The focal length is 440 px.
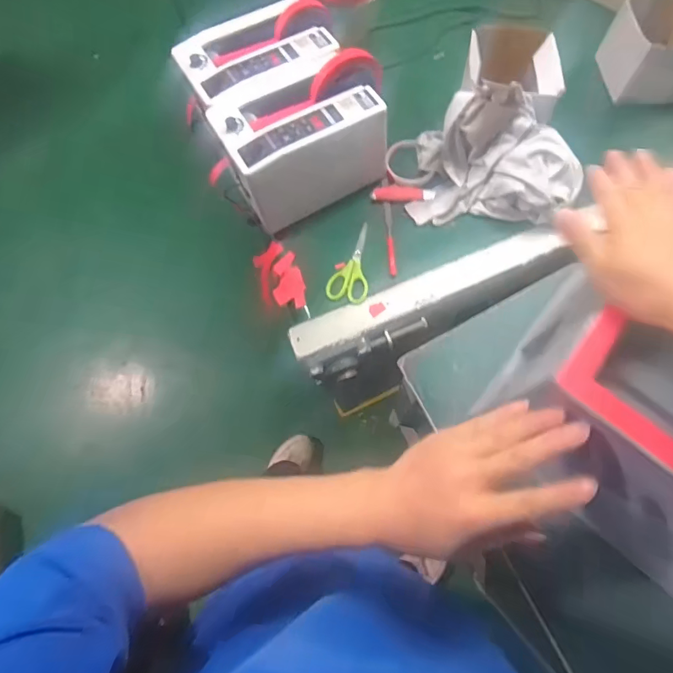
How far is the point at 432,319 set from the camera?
0.607 m

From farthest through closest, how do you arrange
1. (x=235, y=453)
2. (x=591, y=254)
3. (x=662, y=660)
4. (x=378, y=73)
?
(x=235, y=453) > (x=378, y=73) > (x=662, y=660) > (x=591, y=254)

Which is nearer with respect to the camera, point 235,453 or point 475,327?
point 475,327

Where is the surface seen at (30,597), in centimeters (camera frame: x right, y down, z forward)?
(-16.1, 13.5, 28.4)

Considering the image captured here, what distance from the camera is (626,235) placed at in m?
0.259

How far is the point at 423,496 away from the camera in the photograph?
300 mm

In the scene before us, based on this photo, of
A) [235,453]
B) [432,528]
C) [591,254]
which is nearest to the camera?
[591,254]

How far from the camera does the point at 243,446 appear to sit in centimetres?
152.1

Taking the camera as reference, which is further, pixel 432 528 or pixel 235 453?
pixel 235 453

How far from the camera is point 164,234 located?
2114 millimetres

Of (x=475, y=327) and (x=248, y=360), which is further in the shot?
(x=248, y=360)

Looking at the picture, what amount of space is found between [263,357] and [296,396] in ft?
0.555

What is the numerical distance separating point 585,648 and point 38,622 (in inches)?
19.93

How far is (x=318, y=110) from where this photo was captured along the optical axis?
538 millimetres

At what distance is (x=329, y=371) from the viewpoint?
0.608 metres

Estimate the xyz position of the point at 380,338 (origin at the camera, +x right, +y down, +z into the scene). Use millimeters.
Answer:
(62, -2, 601)

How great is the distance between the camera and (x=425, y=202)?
0.636 metres

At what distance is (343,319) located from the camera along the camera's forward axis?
1.975ft

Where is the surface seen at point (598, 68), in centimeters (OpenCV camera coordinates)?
(46.5, -47.5, 66.0)

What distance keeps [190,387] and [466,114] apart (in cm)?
126.1

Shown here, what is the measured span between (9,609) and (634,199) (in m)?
0.443

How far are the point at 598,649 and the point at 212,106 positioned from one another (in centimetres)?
78.0

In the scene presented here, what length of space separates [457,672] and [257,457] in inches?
47.73
